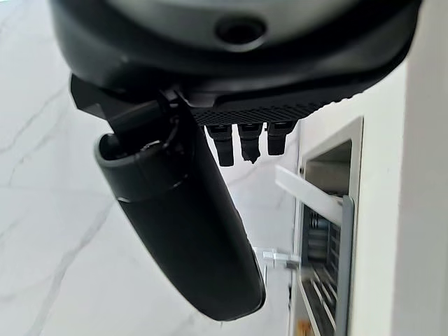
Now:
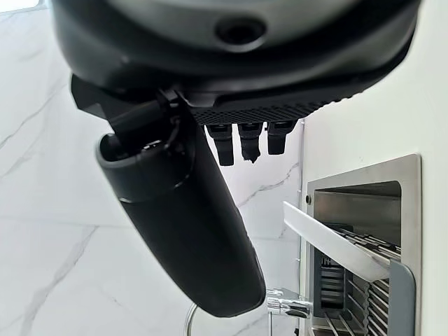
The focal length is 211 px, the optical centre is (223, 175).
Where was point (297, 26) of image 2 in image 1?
on the gripper
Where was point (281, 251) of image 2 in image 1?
[278, 218]
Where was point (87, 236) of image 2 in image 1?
[107, 206]
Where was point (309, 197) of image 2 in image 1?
[302, 167]
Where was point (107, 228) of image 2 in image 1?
hidden
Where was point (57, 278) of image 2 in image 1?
[83, 242]
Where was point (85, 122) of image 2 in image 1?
hidden
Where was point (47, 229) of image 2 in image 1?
[72, 200]
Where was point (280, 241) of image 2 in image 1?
[277, 210]
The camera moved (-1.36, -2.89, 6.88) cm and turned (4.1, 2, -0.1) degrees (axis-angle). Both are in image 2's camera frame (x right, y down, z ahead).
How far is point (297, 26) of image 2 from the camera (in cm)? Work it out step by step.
Same point in image 1: it moves with the camera, so can't triangulate
Depth ≈ 4.3 cm
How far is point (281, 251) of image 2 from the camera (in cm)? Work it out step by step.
Same point in image 1: (278, 218)
Lens distortion: small
Corrected for the turn = (278, 218) rotated by (-4.1, -2, 0.1) degrees = (271, 234)
Shift in y = 234 − 251 = -17 px
Pixels from centre = 234 − 175 = 59 px
Depth = (focal length × move down − pixels from centre × move ahead) ÷ shift = (211 × (-2.89) − 59 × 6.88) ÷ (-17) = (-609.79 − 405.92) ÷ (-17) = -1015.71 ÷ (-17) = 59.7 cm
